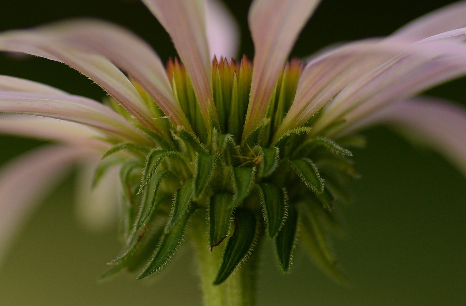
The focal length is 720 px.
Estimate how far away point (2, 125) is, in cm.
10.7
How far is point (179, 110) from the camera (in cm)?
9.0
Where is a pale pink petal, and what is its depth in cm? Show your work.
Pixel: (346, 73)
Edges: (276, 133), (448, 44)
Apparent span = √((448 − 276)² + (133 − 44)²) = 194 px
True span ≈ 2.3 cm
Depth = focal length × true span / apparent span = 720 × 2.3 / 194 = 8.5 cm
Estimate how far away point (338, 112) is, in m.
0.10
